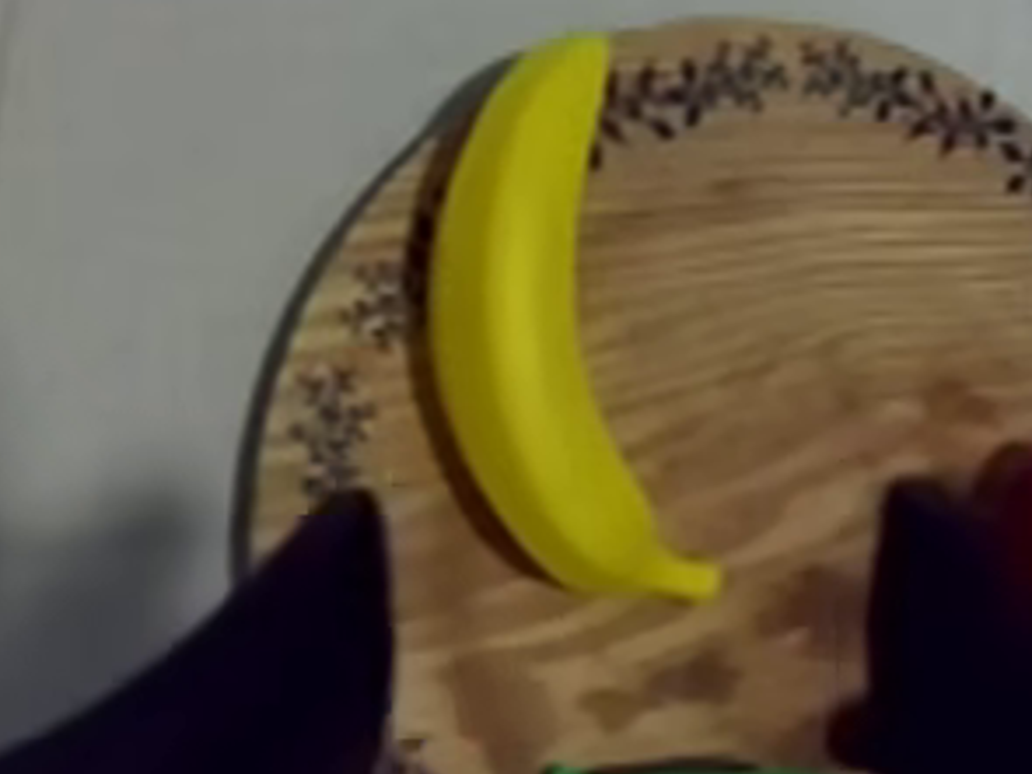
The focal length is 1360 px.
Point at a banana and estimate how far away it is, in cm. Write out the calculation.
Location: (505, 348)
Edges: (495, 87), (601, 591)
Size in the image = sqrt((601 - 495)^2 + (591 - 87)^2) = 515 px
Real size ≈ 13.6 cm
Depth = focal length * real size / size in the image = 1360 * 13.6 / 515 = 35.9 cm
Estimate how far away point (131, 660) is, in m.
0.321
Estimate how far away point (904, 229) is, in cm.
42.6
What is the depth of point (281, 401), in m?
0.339
